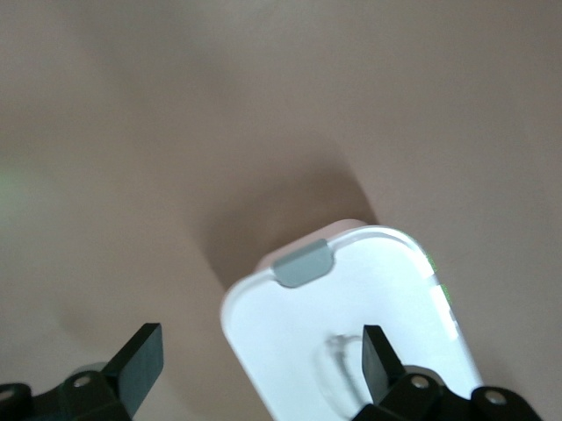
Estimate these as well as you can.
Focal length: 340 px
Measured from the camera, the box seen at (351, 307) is 14.5 inches away.
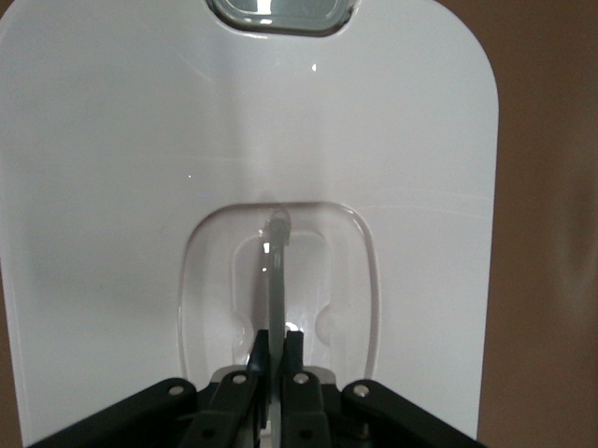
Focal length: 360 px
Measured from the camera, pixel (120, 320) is 6.8 inches away.
